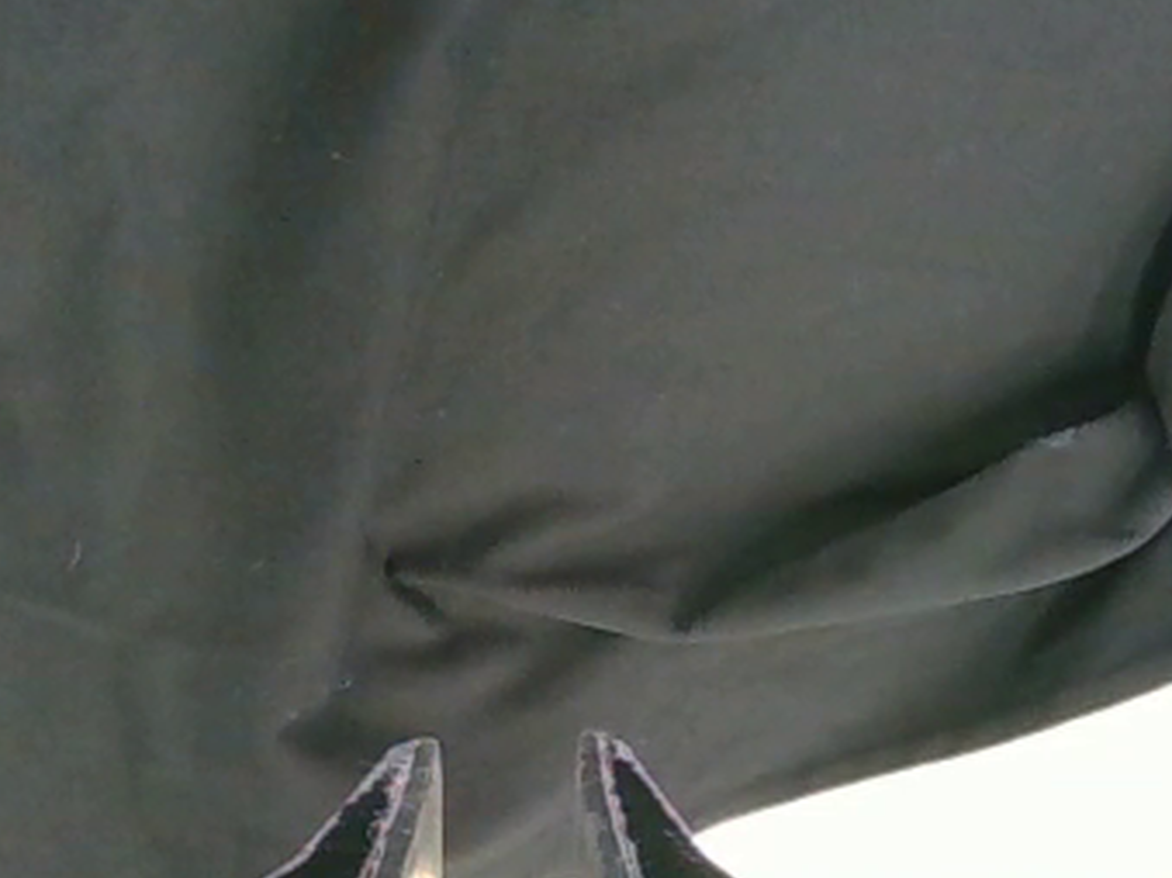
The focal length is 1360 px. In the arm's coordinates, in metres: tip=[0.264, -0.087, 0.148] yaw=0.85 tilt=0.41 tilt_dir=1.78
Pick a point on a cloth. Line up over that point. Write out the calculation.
Cloth: at (786, 274)
Spot straight below the gripper: (327, 336)
Gap right in the image ≈ 0.095 m
Gap up in the image ≈ 0.004 m
Image right, in the arm's axes = (cos(yaw), sin(yaw)) = (cos(0.85), sin(0.85)) = (0.660, 0.751)
Image up, in the arm's axes = (-sin(yaw), cos(yaw)) = (-0.751, 0.660)
Move = gap right × image right + gap up × image up = 0.095 × (0.660, 0.751) + 0.004 × (-0.751, 0.660) = (0.060, 0.074) m
New position = tip + move = (0.264, -0.087) + (0.060, 0.074) = (0.324, -0.013) m
Distance to move = √(0.060² + 0.074²) = 0.095 m
Lined up before moving (within 0.02 m)? 0.095 ≥ 0.02, so no
